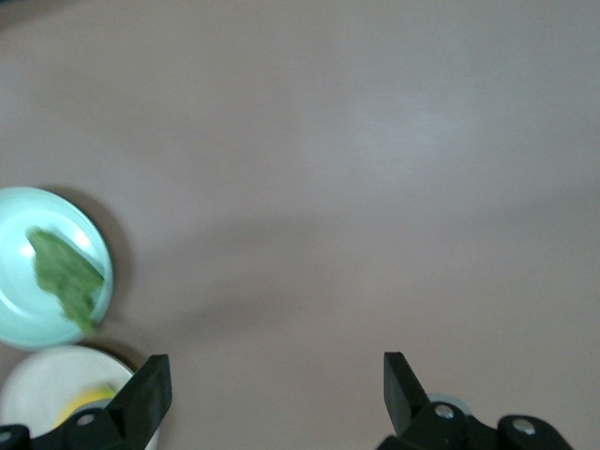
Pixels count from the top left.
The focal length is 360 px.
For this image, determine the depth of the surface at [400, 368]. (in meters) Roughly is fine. About 0.13 m from the camera.
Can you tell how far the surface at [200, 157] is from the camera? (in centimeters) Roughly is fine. About 46 cm.
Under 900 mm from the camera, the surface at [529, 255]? yes
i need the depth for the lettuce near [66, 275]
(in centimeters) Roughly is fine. Maybe 45 cm.
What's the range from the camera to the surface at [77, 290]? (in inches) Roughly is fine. The surface at [77, 290] sits about 18 in away.
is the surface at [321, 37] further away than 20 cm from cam yes
